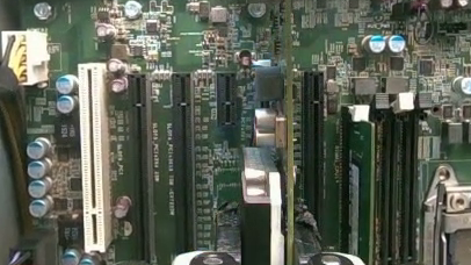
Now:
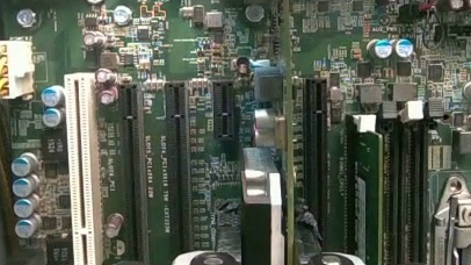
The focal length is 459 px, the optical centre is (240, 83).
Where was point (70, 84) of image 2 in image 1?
[83, 73]
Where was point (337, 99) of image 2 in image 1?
[333, 91]
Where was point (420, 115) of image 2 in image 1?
[411, 106]
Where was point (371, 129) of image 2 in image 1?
[365, 119]
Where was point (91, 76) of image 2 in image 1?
[102, 65]
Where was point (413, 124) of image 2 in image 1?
[404, 115]
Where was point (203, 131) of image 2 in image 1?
[207, 120]
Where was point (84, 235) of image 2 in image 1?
[94, 215]
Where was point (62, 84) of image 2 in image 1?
[75, 73]
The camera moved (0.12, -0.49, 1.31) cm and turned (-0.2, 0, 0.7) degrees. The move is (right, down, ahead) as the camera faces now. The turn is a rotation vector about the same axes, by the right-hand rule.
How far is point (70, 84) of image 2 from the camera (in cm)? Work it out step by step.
Same point in image 1: (83, 73)
Lens distortion: small
With the camera's turn undone = (83, 73) rotated by (0.2, 0, -0.7) degrees = (83, 73)
Parallax in x = 83 − 70 = 13 px
Pixels from centre = 83 − 240 = -157 px
Depth = (focal length × move right − pixels from centre × move ahead) ÷ parallax = (459 × 0.12 − (-157) × 1.31) ÷ 13 = (55.08 − (-205.67)) ÷ 13 = 260.75 ÷ 13 = 20.1 cm
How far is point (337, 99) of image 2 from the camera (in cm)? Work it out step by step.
Same point in image 1: (333, 91)
Lens distortion: small
With the camera's turn undone = (333, 91) rotated by (0.2, 0, -0.7) degrees = (333, 88)
Parallax in y = 88 − 99 = -11 px
Pixels from centre = 88 − 83 = 5 px
Depth = (focal length × move down − pixels from centre × move ahead) ÷ parallax = (459 × (-0.49) − 5 × 1.31) ÷ (-11) = (-224.91 − 6.55) ÷ (-11) = -231.46 ÷ (-11) = 21.0 cm
